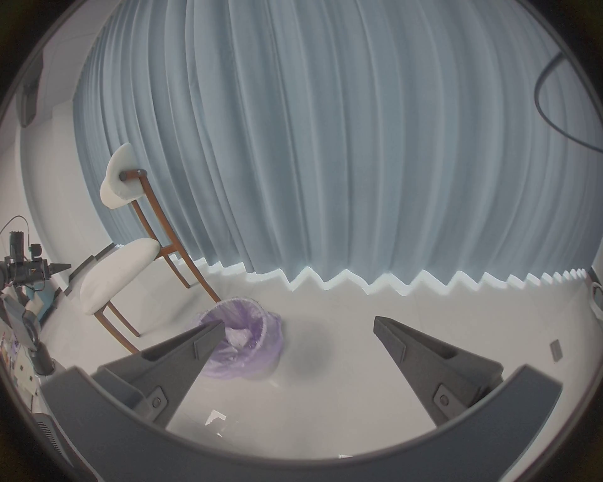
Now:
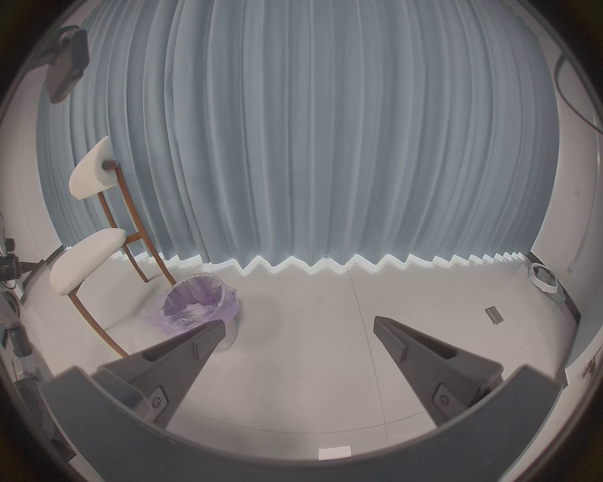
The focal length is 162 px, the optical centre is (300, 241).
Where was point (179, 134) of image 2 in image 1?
[210, 132]
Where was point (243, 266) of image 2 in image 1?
[290, 279]
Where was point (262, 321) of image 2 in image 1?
[309, 350]
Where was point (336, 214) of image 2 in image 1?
[406, 223]
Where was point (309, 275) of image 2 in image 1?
[367, 295]
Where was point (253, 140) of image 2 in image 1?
[300, 131]
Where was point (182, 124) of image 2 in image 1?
[213, 120]
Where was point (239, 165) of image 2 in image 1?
[285, 163]
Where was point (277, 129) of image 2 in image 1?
[329, 115]
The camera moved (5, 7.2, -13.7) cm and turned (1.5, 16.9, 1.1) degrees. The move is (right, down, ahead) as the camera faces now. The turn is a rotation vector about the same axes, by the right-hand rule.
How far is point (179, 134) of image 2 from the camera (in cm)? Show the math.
Same point in image 1: (210, 132)
Lens distortion: too large to triangulate
Depth by eye: about 52.2 cm
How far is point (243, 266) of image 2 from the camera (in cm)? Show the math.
Same point in image 1: (290, 279)
Lens distortion: small
Without the rotation = (290, 279) rotated by (-1.5, -16.9, -1.1) degrees = (240, 287)
Parallax in y = 287 - 266 = 21 px
Pixels from centre = 287 - 241 = 46 px
Depth = (focal length * move down - pixels from centre * move ahead) / parallax = (162 * 7.2 - 46 * (-13.7)) / 21 = (1166.4 - (-630.2)) / 21 = 1796.6 / 21 = 85.6 cm
